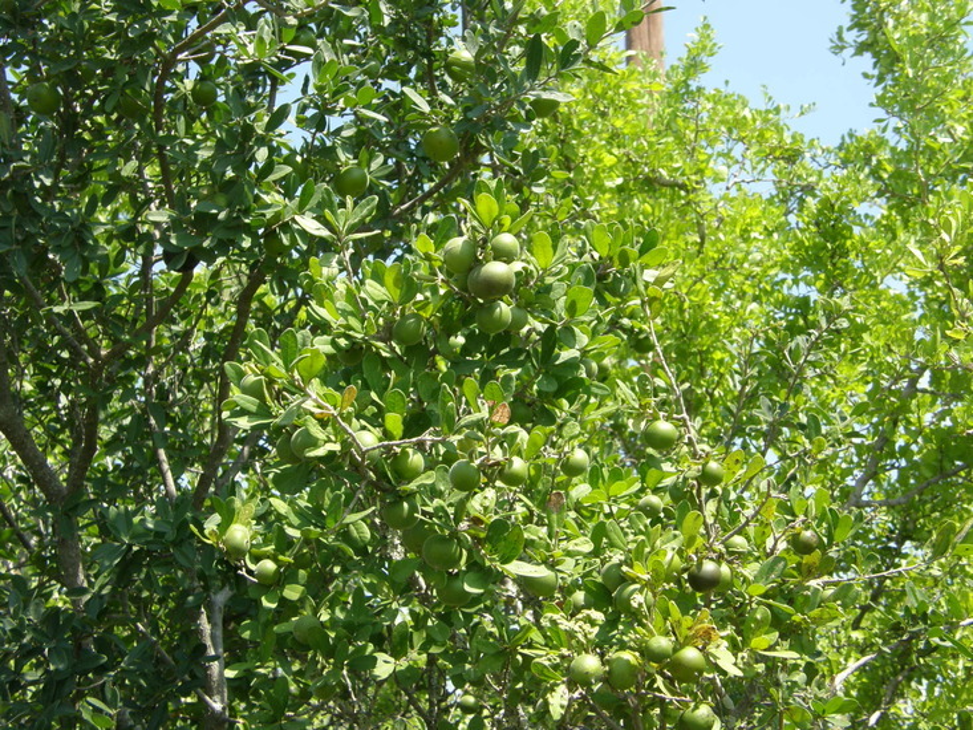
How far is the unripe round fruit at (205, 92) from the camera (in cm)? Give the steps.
Edges: (190, 93), (217, 93)
Actual size ≈ 9.0 cm
Size in the image = 217 − 190 = 27 px
Focal length ≈ 1030 px
Depth = focal length × actual size ÷ size in the image = 1030 × 9.0 ÷ 27 = 343.3 cm
